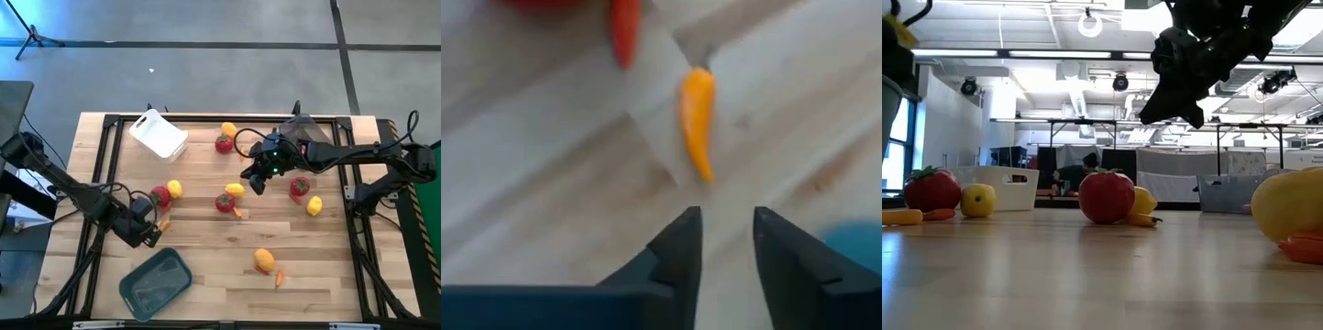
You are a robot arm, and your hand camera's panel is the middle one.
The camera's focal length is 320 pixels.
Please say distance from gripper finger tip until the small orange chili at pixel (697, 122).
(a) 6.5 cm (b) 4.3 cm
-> (a)
